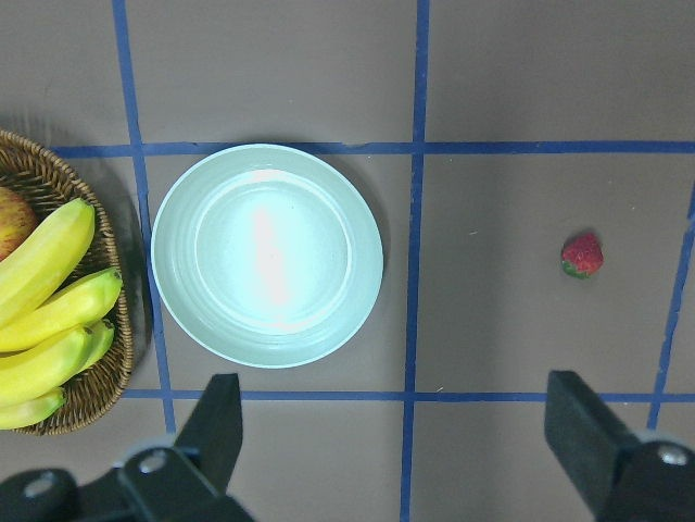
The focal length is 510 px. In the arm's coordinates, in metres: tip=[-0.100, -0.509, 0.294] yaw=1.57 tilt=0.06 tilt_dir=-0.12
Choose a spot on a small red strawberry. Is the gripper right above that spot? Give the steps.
Small red strawberry: at (582, 258)
Spot straight below the gripper: (379, 213)
Error right in the picture ≈ 0.168 m
Error up in the picture ≈ -0.035 m
Picture right, in the arm's axes = (cos(yaw), sin(yaw)) = (cos(1.57), sin(1.57)) = (0.001, 1.000)
Picture up, in the arm's axes = (-sin(yaw), cos(yaw)) = (-1.000, 0.001)
Move = error right × picture right + error up × picture up = 0.168 × (0.001, 1.000) + (-0.035) × (-1.000, 0.001) = (0.035, 0.168) m
Target = tip + move = (-0.100, -0.509) + (0.035, 0.168) = (-0.065, -0.341) m
Distance to move = √(0.035² + 0.168²) = 0.172 m
Lined up (within 0.02 m)? 0.172 ≥ 0.02, so no
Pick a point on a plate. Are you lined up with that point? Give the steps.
Plate: at (268, 256)
Spot straight below the gripper: (379, 213)
Error right in the picture ≈ -0.097 m
Error up in the picture ≈ -0.034 m
Picture right, in the arm's axes = (cos(yaw), sin(yaw)) = (cos(1.57), sin(1.57)) = (0.001, 1.000)
Picture up, in the arm's axes = (-sin(yaw), cos(yaw)) = (-1.000, 0.001)
Move = error right × picture right + error up × picture up = -0.097 × (0.001, 1.000) + (-0.034) × (-1.000, 0.001) = (0.034, -0.097) m
Target = tip + move = (-0.100, -0.509) + (0.034, -0.097) = (-0.066, -0.606) m
Distance to move = √(0.034² + (-0.097)²) = 0.103 m
Lined up (within 0.02 m)? 0.103 ≥ 0.02, so no
